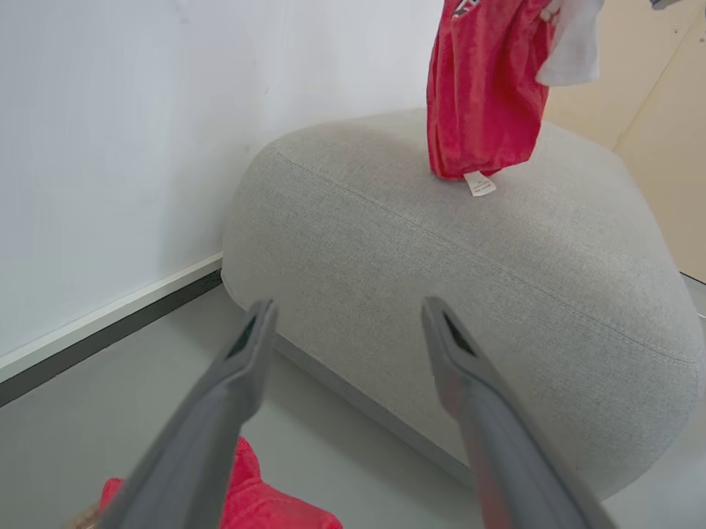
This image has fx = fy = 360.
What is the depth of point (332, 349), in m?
0.445
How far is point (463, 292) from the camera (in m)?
0.346
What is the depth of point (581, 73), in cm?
29.6
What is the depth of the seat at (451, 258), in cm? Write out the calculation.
Actual size ≈ 51.3 cm
Edge pixels: (279, 138), (686, 422)
Size in the image = sqrt((686 - 279)^2 + (422 - 138)^2) = 496 px
Depth = focal length * actual size / size in the image = 360 * 51.3 / 496 = 37.2 cm
